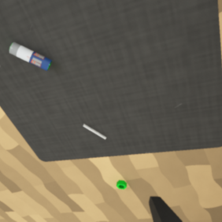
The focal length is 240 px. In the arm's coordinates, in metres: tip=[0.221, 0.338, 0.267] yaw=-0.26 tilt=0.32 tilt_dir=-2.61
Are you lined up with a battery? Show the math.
Battery: pixel (30, 56)
Spot straight below the gripper: (112, 52)
Error right in the image ≈ -0.095 m
Error up in the image ≈ -0.011 m
Image right, in the arm's axes = (cos(yaw), sin(yaw)) = (cos(-0.26), sin(-0.26)) = (0.966, -0.257)
Image up, in the arm's axes = (-sin(yaw), cos(yaw)) = (0.257, 0.966)
Move = error right × image right + error up × image up = -0.095 × (0.966, -0.257) + (-0.011) × (0.257, 0.966) = (-0.095, 0.014) m
Goal = tip + move = (0.221, 0.338) + (-0.095, 0.014) = (0.126, 0.352) m
Distance to move = √((-0.095)² + 0.014²) = 0.096 m
Lined up (within 0.02 m)? 0.096 ≥ 0.02, so no
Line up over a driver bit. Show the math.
Driver bit: pixel (94, 131)
Spot straight below the gripper: (112, 52)
Error right in the image ≈ -0.012 m
Error up in the image ≈ -0.129 m
Image right, in the arm's axes = (cos(yaw), sin(yaw)) = (cos(-0.26), sin(-0.26)) = (0.966, -0.257)
Image up, in the arm's axes = (-sin(yaw), cos(yaw)) = (0.257, 0.966)
Move = error right × image right + error up × image up = -0.012 × (0.966, -0.257) + (-0.129) × (0.257, 0.966) = (-0.045, -0.122) m
Goal = tip + move = (0.221, 0.338) + (-0.045, -0.122) = (0.176, 0.216) m
Distance to move = √((-0.045)² + (-0.122)²) = 0.130 m
Lined up to begin with (within 0.02 m)? 0.130 ≥ 0.02, so no
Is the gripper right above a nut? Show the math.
Nut: pixel (121, 184)
Spot straight below the gripper: (112, 52)
Error right in the image ≈ 0.043 m
Error up in the image ≈ -0.245 m
Image right, in the arm's axes = (cos(yaw), sin(yaw)) = (cos(-0.26), sin(-0.26)) = (0.966, -0.257)
Image up, in the arm's axes = (-sin(yaw), cos(yaw)) = (0.257, 0.966)
Move = error right × image right + error up × image up = 0.043 × (0.966, -0.257) + (-0.245) × (0.257, 0.966) = (-0.021, -0.248) m
Goal = tip + move = (0.221, 0.338) + (-0.021, -0.248) = (0.200, 0.090) m
Distance to move = √((-0.021)² + (-0.248)²) = 0.249 m
Lined up (within 0.02 m)? 0.249 ≥ 0.02, so no
